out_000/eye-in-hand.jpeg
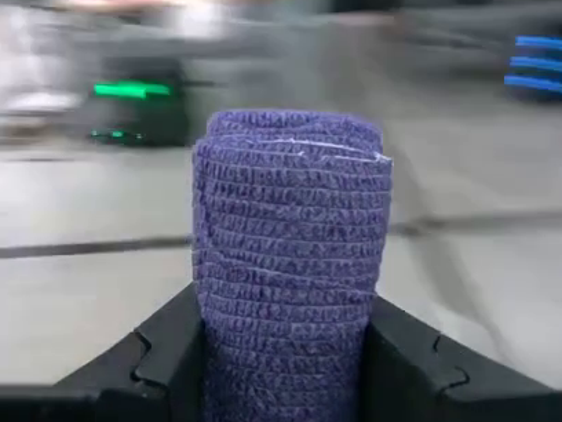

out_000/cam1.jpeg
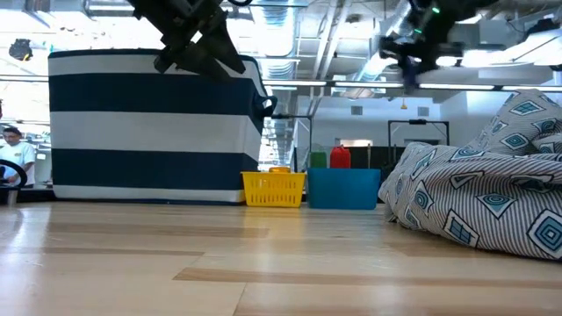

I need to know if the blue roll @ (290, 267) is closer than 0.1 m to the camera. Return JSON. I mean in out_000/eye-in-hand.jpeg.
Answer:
{"answer": true}
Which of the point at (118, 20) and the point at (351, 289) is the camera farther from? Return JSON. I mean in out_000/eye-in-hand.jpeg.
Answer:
{"answer": "point at (118, 20)"}
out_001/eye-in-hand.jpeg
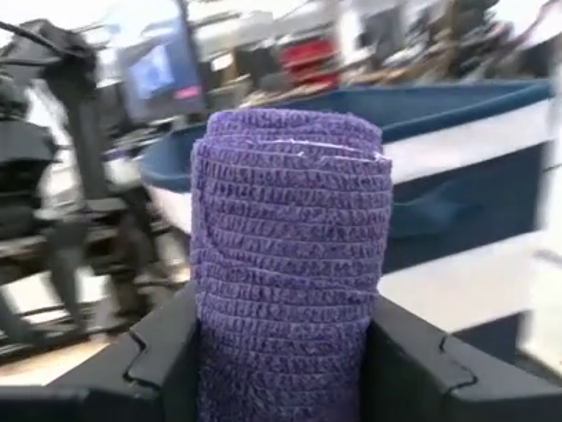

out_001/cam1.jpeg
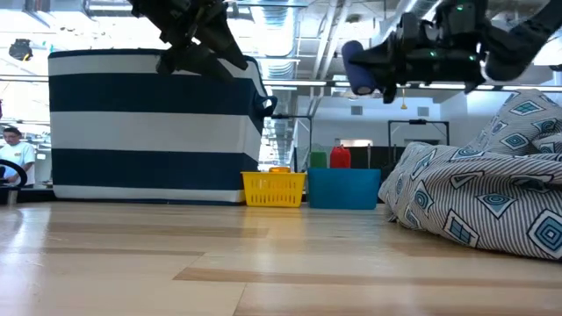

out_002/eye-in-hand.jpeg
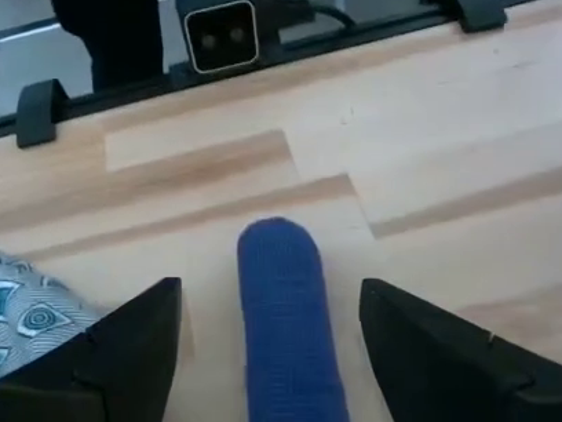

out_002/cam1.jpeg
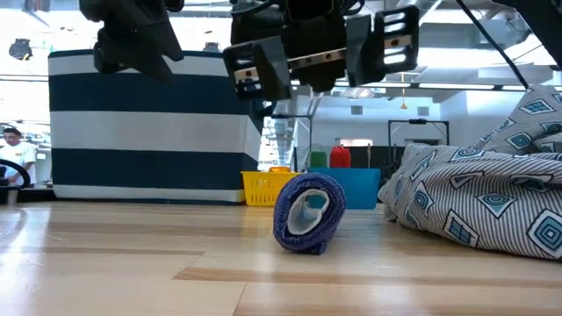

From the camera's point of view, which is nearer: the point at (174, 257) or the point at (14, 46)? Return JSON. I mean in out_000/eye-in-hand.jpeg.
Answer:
{"answer": "point at (174, 257)"}
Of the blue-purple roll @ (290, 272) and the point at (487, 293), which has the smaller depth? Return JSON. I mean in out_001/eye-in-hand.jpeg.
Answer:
{"answer": "blue-purple roll @ (290, 272)"}
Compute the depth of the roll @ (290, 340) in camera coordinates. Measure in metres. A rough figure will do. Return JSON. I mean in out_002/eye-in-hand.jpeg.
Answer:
{"answer_m": 0.2}
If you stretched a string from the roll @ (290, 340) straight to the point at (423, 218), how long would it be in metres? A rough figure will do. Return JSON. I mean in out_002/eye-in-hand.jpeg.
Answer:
{"answer_m": 0.1}
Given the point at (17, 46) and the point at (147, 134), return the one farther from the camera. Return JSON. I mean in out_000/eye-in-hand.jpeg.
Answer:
{"answer": "point at (17, 46)"}
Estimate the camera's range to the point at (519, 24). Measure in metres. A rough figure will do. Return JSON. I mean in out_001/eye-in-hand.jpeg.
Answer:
{"answer_m": 4.1}
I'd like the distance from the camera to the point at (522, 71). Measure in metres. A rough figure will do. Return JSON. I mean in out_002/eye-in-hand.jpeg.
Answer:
{"answer_m": 0.3}
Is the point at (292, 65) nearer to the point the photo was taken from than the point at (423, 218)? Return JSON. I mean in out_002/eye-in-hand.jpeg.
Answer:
{"answer": false}
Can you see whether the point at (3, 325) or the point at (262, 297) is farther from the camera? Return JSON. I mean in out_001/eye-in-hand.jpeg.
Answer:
{"answer": "point at (3, 325)"}
